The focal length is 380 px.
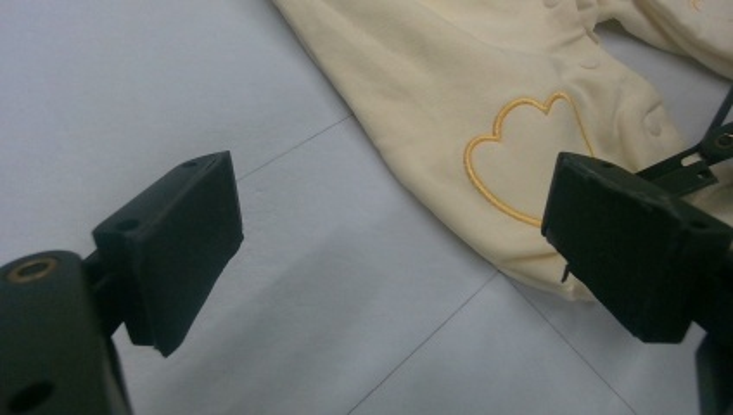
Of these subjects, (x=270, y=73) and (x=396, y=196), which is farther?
(x=270, y=73)

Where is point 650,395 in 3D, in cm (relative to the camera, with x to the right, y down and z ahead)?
(10.1, 6.6, 13.2)

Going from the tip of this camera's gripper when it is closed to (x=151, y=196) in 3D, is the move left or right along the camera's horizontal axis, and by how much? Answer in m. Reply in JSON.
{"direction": "left", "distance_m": 0.048}

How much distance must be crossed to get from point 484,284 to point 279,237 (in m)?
0.08

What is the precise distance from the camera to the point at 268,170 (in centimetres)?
15.5

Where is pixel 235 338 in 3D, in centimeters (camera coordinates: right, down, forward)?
(-4.4, 4.3, 12.5)

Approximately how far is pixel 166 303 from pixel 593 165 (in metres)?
0.09

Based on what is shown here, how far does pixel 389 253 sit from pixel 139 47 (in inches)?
6.01

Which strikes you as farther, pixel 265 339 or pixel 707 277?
pixel 265 339

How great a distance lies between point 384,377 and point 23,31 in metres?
0.22

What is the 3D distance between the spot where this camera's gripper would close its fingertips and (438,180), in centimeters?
4.6

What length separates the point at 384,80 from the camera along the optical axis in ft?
0.53

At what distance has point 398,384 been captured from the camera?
124 millimetres

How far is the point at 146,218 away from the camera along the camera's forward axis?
67 mm

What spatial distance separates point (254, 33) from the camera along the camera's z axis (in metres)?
0.19

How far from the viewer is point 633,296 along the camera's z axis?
2.74 inches

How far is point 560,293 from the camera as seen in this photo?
138 mm

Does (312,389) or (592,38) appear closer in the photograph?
(312,389)

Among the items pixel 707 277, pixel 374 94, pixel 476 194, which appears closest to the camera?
pixel 707 277

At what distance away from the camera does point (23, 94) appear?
0.516ft

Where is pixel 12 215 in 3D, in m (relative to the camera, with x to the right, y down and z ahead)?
(-0.127, 0.003, 0.134)

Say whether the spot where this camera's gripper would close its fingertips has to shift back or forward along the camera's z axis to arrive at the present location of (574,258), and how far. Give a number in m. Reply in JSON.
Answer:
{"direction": "back", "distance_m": 0.023}

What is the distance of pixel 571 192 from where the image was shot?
0.277ft

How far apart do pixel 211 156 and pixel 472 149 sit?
0.312 ft

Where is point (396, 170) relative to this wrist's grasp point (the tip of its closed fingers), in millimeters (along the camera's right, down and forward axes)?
(8, -11, 51)

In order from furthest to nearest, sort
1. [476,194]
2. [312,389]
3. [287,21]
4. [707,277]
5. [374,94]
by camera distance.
1. [287,21]
2. [374,94]
3. [476,194]
4. [312,389]
5. [707,277]

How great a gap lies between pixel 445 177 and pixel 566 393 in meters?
0.09
